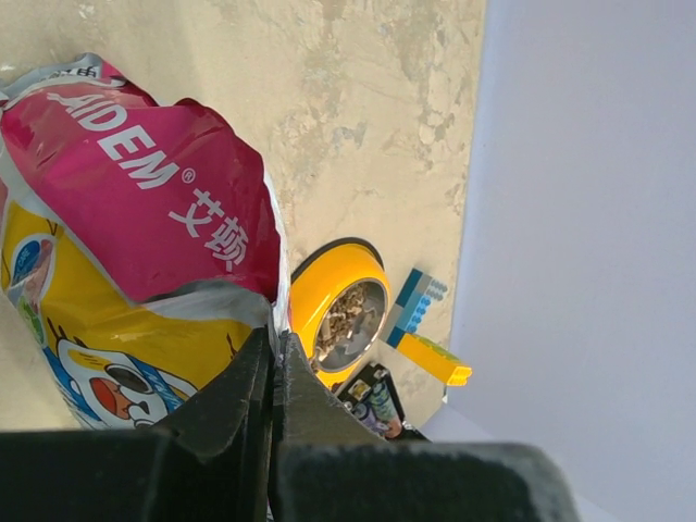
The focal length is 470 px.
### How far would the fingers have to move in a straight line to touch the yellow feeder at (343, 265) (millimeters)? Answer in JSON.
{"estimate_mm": 439}

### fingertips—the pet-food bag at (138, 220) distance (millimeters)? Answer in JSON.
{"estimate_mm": 75}

